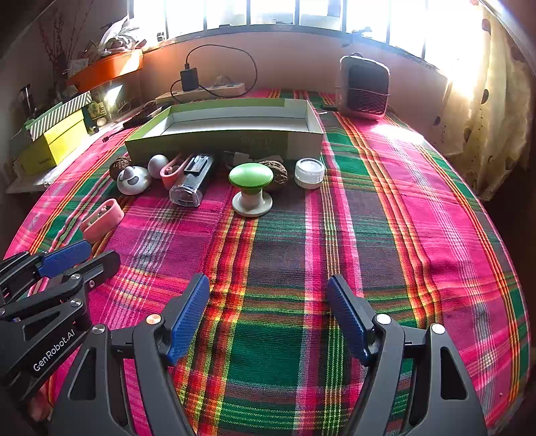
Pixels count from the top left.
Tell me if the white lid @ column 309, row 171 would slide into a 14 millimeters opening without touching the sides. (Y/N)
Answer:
N
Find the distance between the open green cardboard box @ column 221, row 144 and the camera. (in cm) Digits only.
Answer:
20.8
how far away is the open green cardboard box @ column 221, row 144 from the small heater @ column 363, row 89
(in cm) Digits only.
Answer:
30.6
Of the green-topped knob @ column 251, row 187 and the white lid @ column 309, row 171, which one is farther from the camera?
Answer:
white lid
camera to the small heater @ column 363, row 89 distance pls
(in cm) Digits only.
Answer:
30.0
